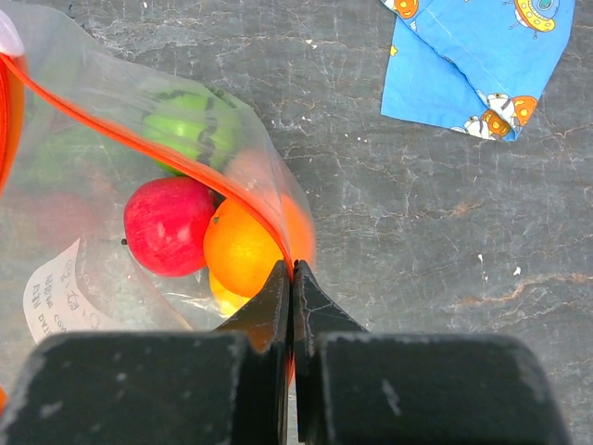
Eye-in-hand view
As seen in the photo, which lies farther from the camera: the spot at (299, 312) or the spot at (212, 49)? Answer in JSON. -> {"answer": "spot at (212, 49)"}
Less than 600 mm from the camera: is that where the spot at (48, 291) is? Answer in JSON. -> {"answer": true}
In the actual world, the spot at (455, 235) is how far from the spot at (299, 312), in millimeters? No need to be exact. Answer in JSON. -> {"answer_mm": 340}
What depth does the camera see the spot at (455, 235) at, in millimeters? No need to be exact. Answer in JSON. -> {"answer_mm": 387}
Please report the distance between the lens and the spot at (364, 246). Report lengths in millimeters. No need to be exact. Answer in JSON. -> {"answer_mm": 373}
Say whether the spot at (253, 107) is located less than 200 mm from the camera that shot this. Answer in JSON. -> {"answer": false}
From this vantage point, how far off is the spot at (400, 51), in millimeters? No need to be exact. Answer in JSON. -> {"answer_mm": 377}
